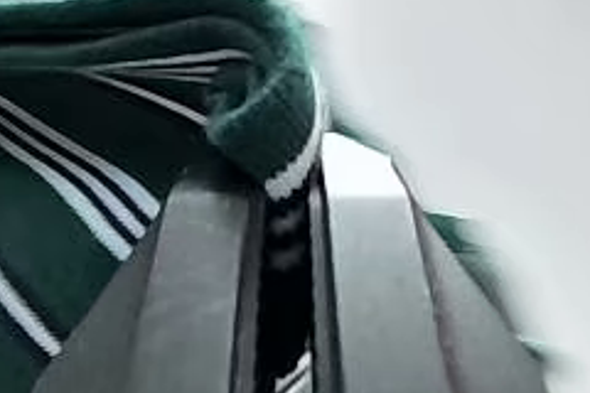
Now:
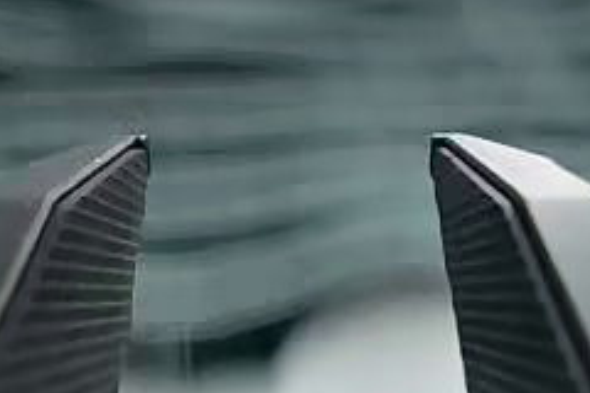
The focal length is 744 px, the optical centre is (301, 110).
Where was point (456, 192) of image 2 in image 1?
on the gripper
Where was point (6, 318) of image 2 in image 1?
on the gripper
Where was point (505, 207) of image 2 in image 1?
on the gripper
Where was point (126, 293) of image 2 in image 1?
on the gripper
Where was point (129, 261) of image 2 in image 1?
on the gripper
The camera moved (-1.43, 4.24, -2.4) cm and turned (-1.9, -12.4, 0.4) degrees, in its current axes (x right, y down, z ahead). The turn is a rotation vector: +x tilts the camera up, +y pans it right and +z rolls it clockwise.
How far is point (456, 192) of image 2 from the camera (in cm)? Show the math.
In image 1: it moves with the camera, so can't triangulate
Estimated depth ≈ 8.9 cm
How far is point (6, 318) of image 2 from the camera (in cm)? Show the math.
In image 1: it moves with the camera, so can't triangulate
Estimated depth ≈ 6.2 cm
